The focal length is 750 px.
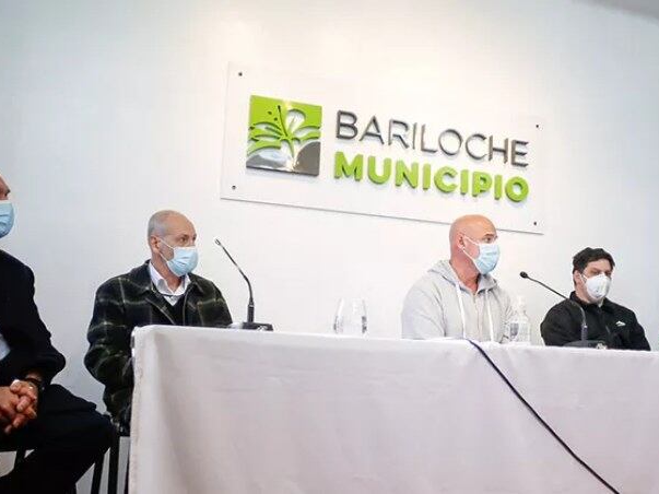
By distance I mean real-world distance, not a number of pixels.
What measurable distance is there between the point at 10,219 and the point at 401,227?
167cm

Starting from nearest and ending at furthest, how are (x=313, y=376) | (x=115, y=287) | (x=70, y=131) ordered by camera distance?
(x=313, y=376)
(x=115, y=287)
(x=70, y=131)

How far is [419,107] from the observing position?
11.4ft

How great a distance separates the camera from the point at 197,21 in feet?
10.5

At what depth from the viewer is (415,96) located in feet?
11.4

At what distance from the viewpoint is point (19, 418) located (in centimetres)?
197

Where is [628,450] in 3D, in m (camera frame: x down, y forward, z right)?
(0.48, 1.72, 0.70)

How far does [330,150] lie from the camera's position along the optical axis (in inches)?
130

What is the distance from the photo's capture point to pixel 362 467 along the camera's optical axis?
1.53m

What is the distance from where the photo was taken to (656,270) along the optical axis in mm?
3802

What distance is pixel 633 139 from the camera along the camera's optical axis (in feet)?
12.7

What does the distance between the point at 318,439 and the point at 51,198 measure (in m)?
1.83

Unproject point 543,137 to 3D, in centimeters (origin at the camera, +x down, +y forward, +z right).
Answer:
(-55, 369, 107)

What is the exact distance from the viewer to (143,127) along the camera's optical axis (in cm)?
306

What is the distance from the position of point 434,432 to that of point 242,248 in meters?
1.68

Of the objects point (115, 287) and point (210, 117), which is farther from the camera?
point (210, 117)

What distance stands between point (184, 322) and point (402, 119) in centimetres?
146

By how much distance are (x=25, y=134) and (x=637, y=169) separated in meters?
2.94

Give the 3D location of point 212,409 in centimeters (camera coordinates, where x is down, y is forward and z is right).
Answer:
(31, 145, -23)

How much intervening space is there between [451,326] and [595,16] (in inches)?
81.6

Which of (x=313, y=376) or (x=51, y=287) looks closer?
(x=313, y=376)

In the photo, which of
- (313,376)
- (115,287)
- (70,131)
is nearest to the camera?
(313,376)
